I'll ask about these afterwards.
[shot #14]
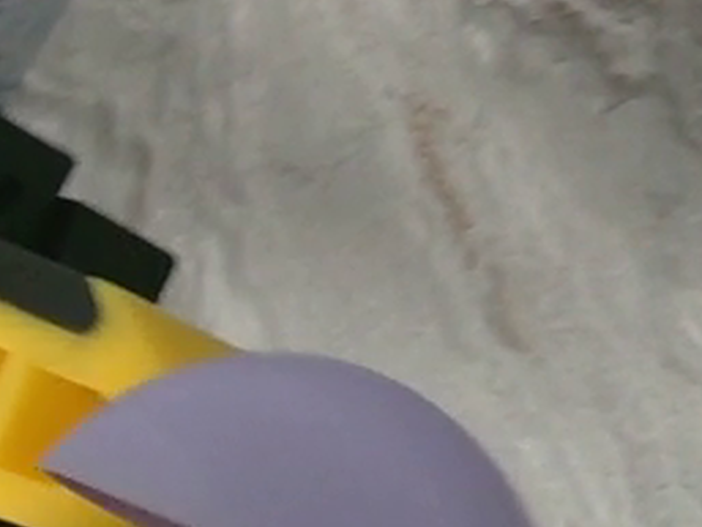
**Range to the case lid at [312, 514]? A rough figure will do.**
8 cm

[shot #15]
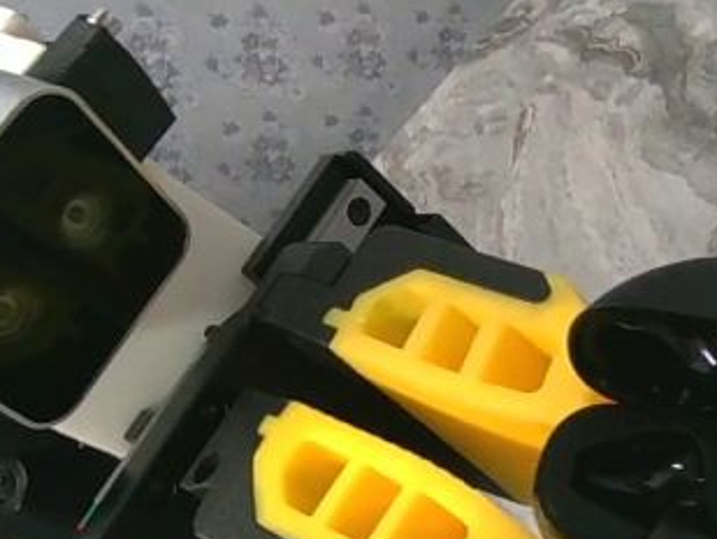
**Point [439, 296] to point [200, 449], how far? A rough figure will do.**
5 cm

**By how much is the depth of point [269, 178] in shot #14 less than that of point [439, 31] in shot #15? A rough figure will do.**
28 cm

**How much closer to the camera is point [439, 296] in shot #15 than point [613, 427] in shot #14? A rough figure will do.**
19 cm

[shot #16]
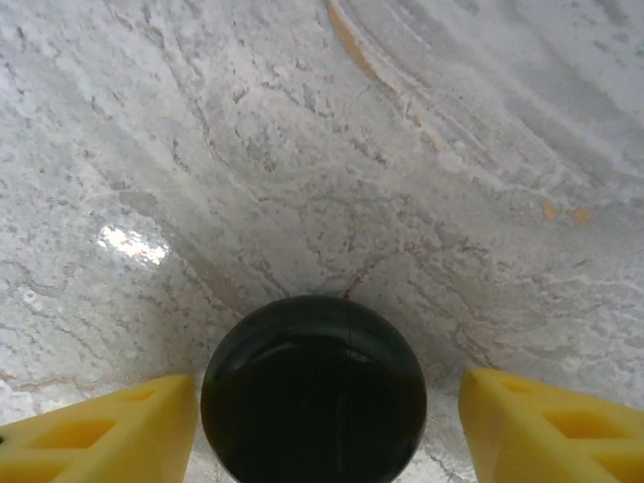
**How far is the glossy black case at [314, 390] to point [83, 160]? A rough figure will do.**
7 cm

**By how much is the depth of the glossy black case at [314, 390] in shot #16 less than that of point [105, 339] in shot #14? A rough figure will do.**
3 cm

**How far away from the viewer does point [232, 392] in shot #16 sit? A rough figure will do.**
8 cm

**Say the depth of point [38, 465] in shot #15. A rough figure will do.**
27 cm

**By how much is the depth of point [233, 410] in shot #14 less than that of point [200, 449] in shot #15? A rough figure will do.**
8 cm

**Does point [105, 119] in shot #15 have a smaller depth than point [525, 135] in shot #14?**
yep

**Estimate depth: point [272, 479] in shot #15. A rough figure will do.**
14 cm

